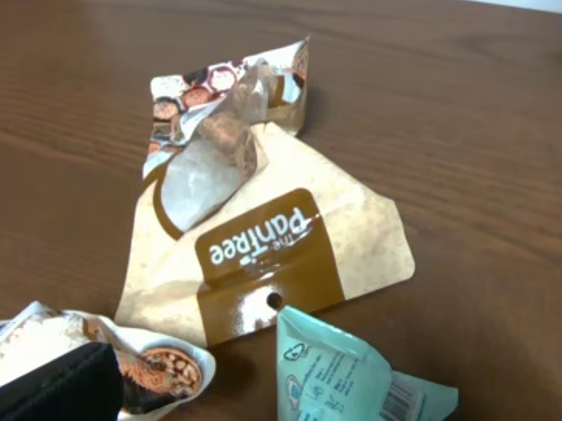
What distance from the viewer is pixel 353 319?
26.0 cm

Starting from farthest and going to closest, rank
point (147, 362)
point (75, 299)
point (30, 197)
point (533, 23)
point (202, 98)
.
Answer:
1. point (533, 23)
2. point (202, 98)
3. point (30, 197)
4. point (75, 299)
5. point (147, 362)

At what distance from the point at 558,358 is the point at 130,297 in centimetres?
22.0

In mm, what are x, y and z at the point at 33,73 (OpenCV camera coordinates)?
(-207, -117, 456)

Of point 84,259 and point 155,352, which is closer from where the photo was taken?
point 155,352

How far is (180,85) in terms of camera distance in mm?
391

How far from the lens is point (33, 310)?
221mm

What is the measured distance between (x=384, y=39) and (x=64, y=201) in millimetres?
310

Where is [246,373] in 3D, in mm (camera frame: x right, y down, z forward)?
(-15, 77, 246)

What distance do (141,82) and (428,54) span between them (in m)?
0.251

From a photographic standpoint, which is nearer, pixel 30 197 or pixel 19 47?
pixel 30 197

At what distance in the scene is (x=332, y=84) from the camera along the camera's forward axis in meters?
0.418

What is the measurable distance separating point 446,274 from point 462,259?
1.5cm

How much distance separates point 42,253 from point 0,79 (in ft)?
0.713

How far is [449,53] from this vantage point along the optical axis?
44.3 centimetres

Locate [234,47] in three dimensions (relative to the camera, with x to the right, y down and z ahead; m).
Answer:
(-0.041, -0.151, 0.472)

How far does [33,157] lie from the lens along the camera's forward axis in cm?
37.5

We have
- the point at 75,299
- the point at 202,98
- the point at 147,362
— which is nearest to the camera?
the point at 147,362

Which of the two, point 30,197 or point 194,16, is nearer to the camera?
point 30,197

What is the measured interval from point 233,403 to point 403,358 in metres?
0.082

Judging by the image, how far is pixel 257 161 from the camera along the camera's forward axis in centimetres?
27.9

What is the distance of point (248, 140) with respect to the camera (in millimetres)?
293

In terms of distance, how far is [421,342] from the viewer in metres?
0.246
